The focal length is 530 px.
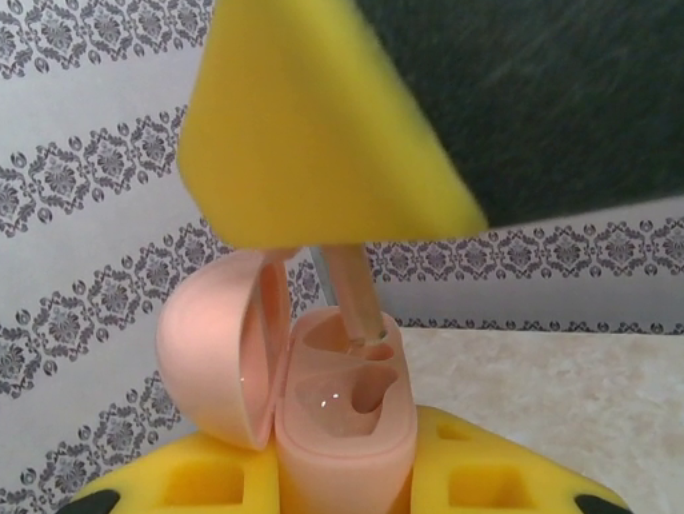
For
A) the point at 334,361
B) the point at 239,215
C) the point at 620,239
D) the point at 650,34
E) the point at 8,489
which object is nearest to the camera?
the point at 650,34

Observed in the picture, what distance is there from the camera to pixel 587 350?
57.7 cm

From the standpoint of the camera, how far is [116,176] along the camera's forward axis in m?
0.57

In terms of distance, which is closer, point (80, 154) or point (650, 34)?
point (650, 34)

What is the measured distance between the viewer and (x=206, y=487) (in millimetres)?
71

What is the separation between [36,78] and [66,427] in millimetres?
341

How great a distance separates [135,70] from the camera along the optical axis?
589mm

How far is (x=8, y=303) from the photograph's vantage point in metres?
0.47

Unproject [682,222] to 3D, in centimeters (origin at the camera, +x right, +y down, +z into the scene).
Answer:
(37.2, -3.8, 56.9)

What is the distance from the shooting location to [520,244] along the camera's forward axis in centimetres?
68.0

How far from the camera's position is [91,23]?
549mm

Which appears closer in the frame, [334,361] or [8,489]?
[334,361]

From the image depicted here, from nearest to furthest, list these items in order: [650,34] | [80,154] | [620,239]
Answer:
[650,34] < [80,154] < [620,239]

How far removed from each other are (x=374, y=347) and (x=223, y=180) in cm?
4.2

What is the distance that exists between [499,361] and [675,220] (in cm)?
24.7

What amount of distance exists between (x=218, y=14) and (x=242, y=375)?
44 mm

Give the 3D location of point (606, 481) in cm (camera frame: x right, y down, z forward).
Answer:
(21.0, 17.8, 41.6)

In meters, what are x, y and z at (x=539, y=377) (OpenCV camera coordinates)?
(0.210, 0.128, 0.559)

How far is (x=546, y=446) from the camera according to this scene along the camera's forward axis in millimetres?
468

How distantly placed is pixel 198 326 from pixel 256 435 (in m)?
0.02

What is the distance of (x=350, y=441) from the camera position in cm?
6.8

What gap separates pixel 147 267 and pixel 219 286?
556 millimetres
